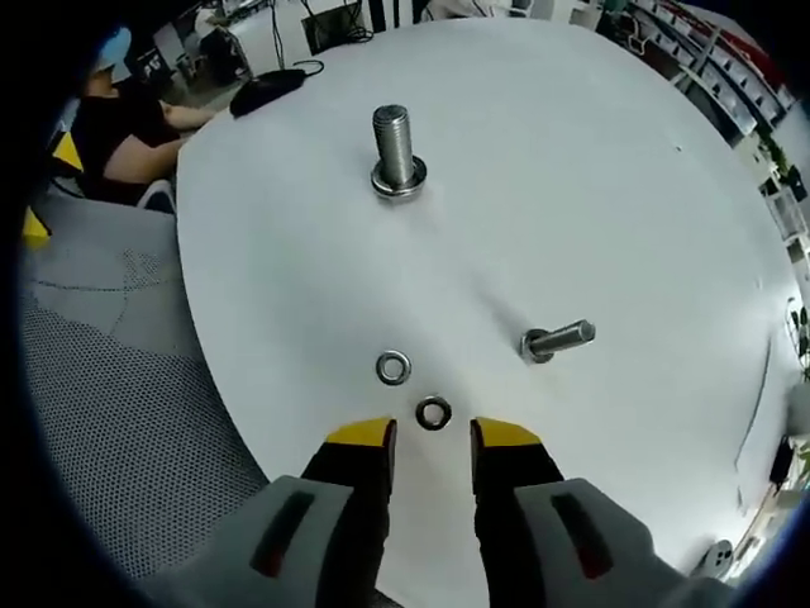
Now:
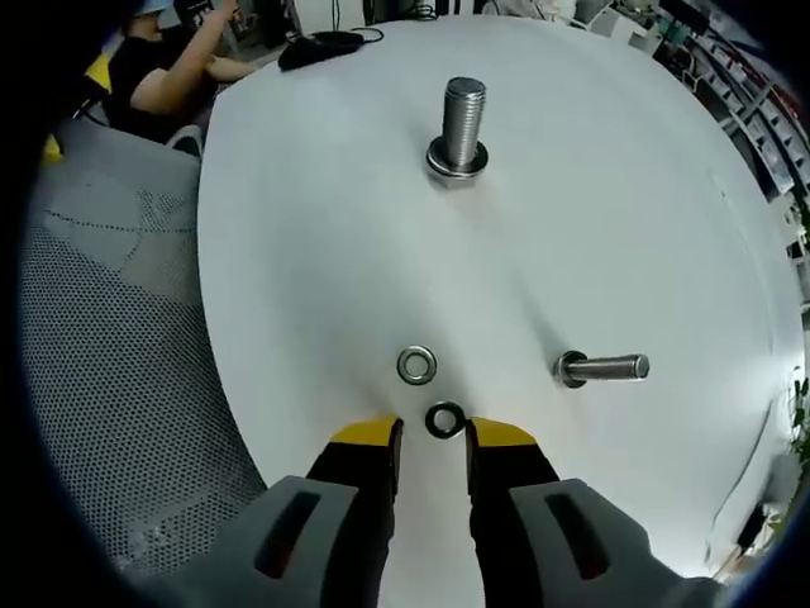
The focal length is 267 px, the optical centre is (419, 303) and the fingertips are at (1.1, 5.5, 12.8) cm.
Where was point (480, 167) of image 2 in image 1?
[421, 179]
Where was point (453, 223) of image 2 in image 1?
[404, 235]
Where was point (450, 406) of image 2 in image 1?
[436, 400]
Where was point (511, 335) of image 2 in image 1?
[474, 325]
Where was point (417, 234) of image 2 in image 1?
[374, 252]
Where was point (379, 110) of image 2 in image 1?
[324, 143]
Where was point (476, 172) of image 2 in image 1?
[418, 185]
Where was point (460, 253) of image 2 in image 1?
[414, 261]
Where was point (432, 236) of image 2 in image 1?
[387, 250]
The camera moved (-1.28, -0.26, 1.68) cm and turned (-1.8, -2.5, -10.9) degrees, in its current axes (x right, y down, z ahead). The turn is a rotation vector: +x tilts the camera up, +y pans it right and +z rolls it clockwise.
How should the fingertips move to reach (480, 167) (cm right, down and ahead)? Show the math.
In image 1: (421, 179)
Lens distortion: too large to triangulate
Depth ≈ 13.8 cm
Right of the camera ≈ 3.5 cm
Down from the camera ≈ -7.9 cm
Offset = (right, down, depth) - fingertips = (3.5, -7.9, 13.8) - (1.1, 5.5, 12.8) = (2.4, -13.4, 1.0) cm
Between the fingers? no
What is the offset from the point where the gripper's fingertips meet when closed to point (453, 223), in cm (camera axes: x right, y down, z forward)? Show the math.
In image 1: (404, 235)
Lens distortion: too large to triangulate
Depth ≈ 14.9 cm
Right of the camera ≈ 2.0 cm
Down from the camera ≈ -4.6 cm
Offset = (right, down, depth) - fingertips = (2.0, -4.6, 14.9) - (1.1, 5.5, 12.8) = (0.9, -10.1, 2.1) cm
Between the fingers? no
